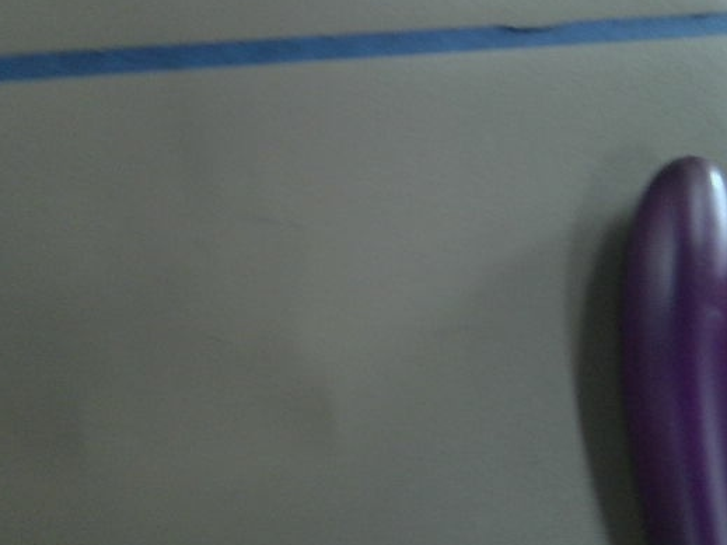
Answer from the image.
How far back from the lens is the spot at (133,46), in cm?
23.9 cm
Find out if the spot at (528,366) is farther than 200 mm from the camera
Yes
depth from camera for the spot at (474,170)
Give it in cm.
25.5 cm
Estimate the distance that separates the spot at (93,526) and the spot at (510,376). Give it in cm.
15.9 cm
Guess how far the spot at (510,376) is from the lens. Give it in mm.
251 mm
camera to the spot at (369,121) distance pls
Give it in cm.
25.0 cm
